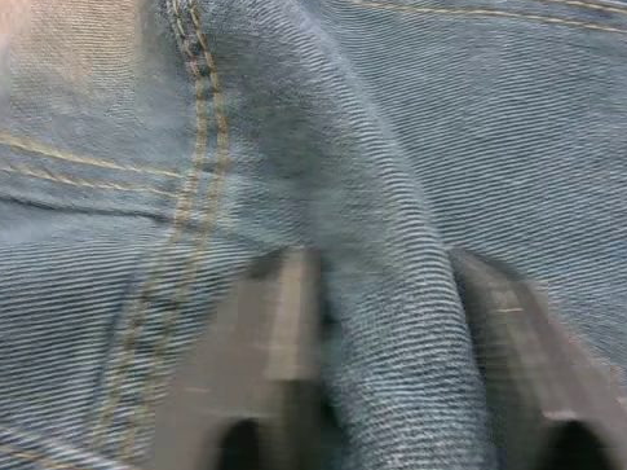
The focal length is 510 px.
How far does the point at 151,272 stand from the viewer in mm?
95

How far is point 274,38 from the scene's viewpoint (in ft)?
0.359

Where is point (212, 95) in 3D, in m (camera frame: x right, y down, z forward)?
(-0.022, -0.030, 0.115)

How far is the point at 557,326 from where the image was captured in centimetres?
6.8

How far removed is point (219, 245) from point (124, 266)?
17 millimetres

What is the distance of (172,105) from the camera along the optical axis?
0.117 m

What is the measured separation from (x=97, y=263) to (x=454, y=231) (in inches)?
2.70

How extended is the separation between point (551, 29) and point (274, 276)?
0.095 metres

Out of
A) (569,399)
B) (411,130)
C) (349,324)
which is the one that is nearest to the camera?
(569,399)

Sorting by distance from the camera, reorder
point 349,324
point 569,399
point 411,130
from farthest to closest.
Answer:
1. point 411,130
2. point 349,324
3. point 569,399

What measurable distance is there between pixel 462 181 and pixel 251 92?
48mm

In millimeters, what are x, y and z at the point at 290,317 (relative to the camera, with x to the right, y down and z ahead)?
(-3, 11, 71)

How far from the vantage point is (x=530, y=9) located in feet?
0.415

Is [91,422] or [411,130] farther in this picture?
[411,130]

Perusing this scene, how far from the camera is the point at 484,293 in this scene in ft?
0.248

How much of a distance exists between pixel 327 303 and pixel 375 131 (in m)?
0.035

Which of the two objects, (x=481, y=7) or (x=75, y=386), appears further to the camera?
(x=481, y=7)

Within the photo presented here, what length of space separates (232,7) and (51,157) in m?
0.051

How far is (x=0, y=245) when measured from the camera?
9.5cm

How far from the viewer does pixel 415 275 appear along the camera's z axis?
80 mm

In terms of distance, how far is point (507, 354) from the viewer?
6.6 centimetres

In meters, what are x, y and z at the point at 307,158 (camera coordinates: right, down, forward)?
(-0.001, -0.015, 0.102)

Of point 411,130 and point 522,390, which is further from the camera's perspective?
point 411,130
